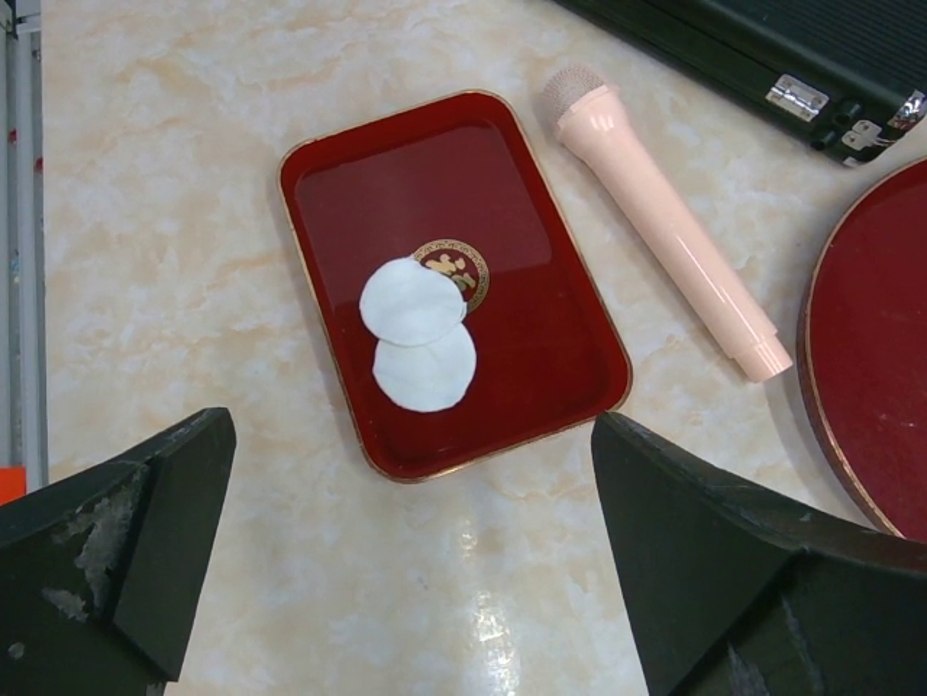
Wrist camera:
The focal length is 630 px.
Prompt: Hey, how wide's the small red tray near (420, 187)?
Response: Best guess: 0.168 metres.

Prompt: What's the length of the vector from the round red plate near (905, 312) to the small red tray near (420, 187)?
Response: Somewhere around 0.319 metres.

